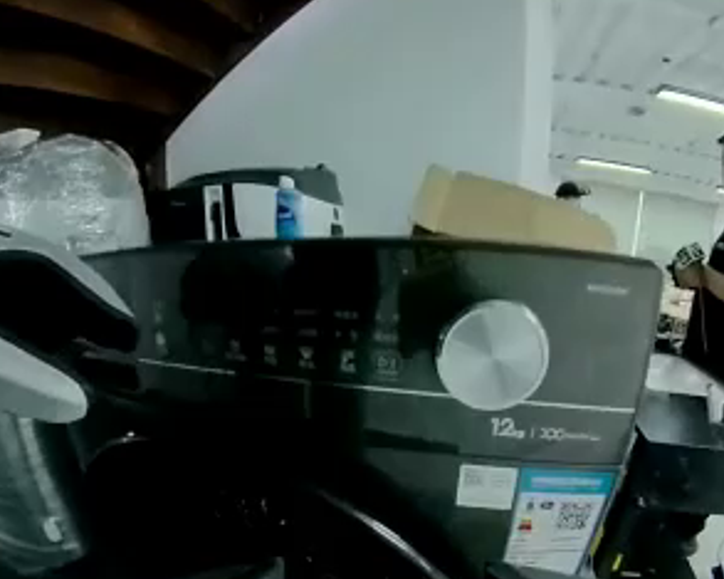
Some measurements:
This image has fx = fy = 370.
Operator: Give the pixel coordinates of a silver knob.
Robot: (490,355)
Operator: Along the viewing direction, how far away is pixel (658,221), in meters? A rough figure will do. Leave out the unit.
Robot: 4.82
